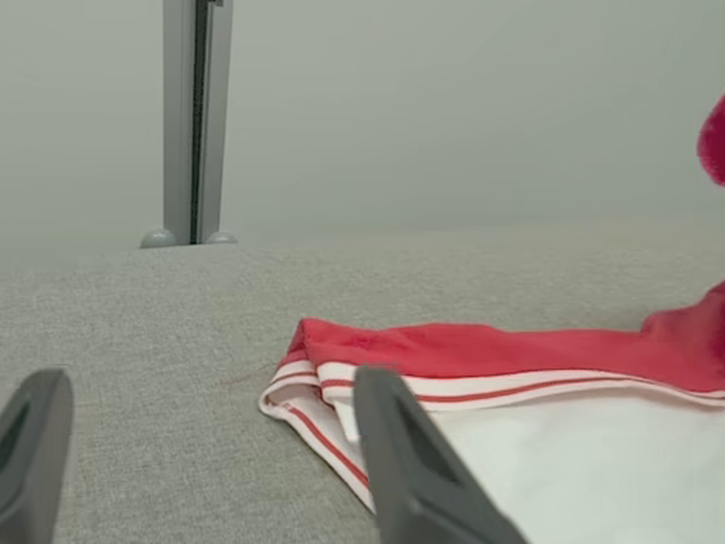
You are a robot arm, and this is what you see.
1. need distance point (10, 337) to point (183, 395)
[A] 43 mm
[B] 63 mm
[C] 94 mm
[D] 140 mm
C
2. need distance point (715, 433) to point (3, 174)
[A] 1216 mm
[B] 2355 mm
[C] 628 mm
C
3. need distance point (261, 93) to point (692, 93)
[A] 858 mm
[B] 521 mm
B
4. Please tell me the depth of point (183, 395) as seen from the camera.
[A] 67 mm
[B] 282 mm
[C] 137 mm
B
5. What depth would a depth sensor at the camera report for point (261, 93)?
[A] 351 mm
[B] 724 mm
B
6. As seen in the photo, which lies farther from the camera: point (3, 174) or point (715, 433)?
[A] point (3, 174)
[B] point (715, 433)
A
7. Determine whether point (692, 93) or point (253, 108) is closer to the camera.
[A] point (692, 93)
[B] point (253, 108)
B
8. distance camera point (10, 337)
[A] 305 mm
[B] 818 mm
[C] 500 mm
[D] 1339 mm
A
